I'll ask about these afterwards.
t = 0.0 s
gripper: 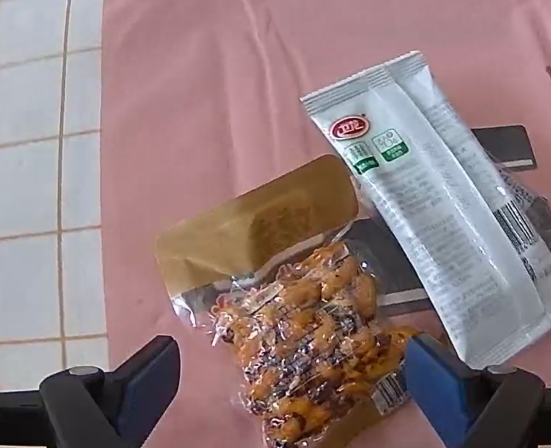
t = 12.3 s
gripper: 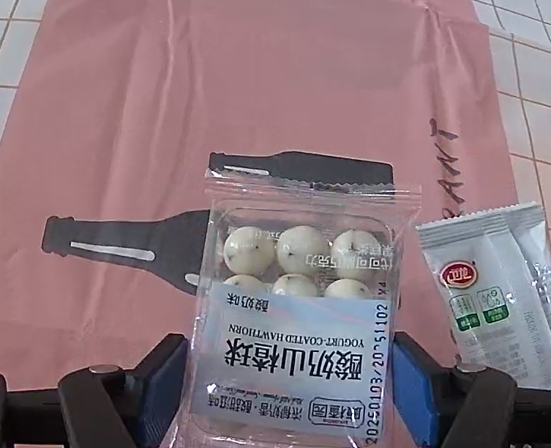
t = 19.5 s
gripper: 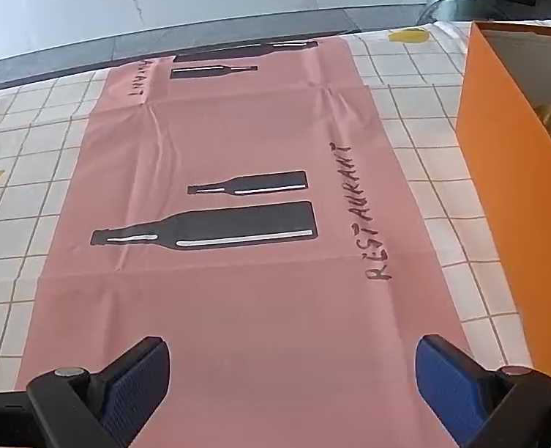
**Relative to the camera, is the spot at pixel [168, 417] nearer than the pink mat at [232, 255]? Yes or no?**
yes

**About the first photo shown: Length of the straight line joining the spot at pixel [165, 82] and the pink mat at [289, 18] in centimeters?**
7.5 cm

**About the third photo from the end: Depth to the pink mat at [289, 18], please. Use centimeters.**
27.6 cm

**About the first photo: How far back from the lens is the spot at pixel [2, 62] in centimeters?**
26.5 cm

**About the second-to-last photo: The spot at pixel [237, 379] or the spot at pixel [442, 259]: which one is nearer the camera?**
the spot at pixel [237, 379]

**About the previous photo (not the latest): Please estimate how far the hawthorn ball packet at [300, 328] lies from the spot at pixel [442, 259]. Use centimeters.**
8.2 cm

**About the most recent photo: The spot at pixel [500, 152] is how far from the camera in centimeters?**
38.4 cm

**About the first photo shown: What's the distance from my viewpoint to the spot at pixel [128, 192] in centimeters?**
24.4 cm

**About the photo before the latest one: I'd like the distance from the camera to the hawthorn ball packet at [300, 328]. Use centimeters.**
14.5 cm

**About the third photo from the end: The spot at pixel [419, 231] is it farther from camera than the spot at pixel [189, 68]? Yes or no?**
no

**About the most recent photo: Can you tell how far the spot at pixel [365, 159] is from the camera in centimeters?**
48.0 cm

